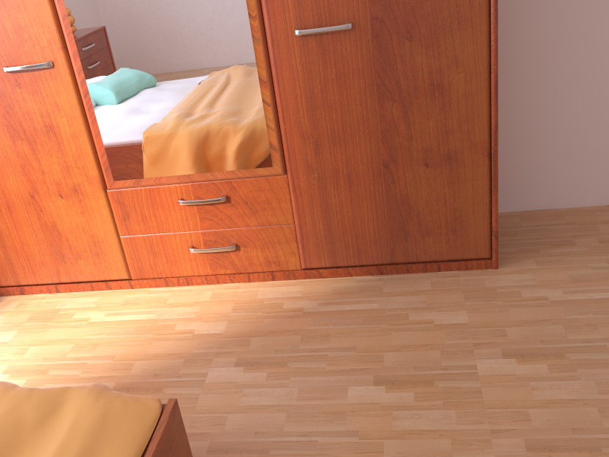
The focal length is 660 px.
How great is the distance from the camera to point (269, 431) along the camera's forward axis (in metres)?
1.78

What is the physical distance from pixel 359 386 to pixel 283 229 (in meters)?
0.72

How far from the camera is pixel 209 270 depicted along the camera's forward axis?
2.53 metres

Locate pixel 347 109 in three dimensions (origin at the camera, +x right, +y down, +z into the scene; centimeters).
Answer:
(14, -39, 219)

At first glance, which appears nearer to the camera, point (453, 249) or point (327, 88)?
point (327, 88)

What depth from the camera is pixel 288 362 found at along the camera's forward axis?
6.72 ft

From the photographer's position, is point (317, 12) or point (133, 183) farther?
point (133, 183)

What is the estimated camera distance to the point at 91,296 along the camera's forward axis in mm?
2594

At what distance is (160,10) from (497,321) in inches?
57.4

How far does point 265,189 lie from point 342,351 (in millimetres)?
654

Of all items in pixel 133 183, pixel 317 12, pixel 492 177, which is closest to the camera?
pixel 317 12

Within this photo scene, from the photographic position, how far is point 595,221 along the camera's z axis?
2614 mm

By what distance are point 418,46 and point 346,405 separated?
3.65ft

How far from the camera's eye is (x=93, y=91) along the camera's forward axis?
88.4 inches

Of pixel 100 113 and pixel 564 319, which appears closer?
pixel 564 319

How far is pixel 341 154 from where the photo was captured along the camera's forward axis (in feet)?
7.41

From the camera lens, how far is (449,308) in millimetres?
2203

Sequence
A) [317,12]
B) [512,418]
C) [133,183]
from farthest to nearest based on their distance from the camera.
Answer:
1. [133,183]
2. [317,12]
3. [512,418]

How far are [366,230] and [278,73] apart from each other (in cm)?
64

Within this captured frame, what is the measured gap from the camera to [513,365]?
1.90m

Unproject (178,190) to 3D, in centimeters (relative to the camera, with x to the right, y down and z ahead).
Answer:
(-46, -14, 239)

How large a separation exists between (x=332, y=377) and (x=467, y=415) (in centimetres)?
41

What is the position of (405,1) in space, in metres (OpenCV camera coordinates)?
(0.30, -0.69, 2.02)
